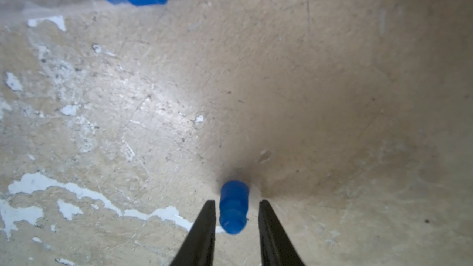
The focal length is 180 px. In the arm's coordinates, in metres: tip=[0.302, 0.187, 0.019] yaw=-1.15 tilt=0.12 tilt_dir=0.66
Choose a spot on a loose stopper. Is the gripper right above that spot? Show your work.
Loose stopper: at (233, 207)
Going straight down, the gripper lands at: (236, 211)
Offset right in the picture ≈ -0.002 m
Offset up in the picture ≈ 0.005 m
Picture right, in the arm's axes = (cos(yaw), sin(yaw)) = (cos(-1.15), sin(-1.15)) = (0.408, -0.913)
Picture up, in the arm's axes = (-sin(yaw), cos(yaw)) = (0.913, 0.408)
Move = offset right × picture right + offset up × picture up = -0.002 × (0.408, -0.913) + 0.005 × (0.913, 0.408) = (0.004, 0.004) m
Target = tip + move = (0.302, 0.187) + (0.004, 0.004) = (0.306, 0.191) m
Distance to move = √(0.004² + 0.004²) = 0.006 m
Lined up (within 0.02 m)? 0.006 < 0.02, so yes
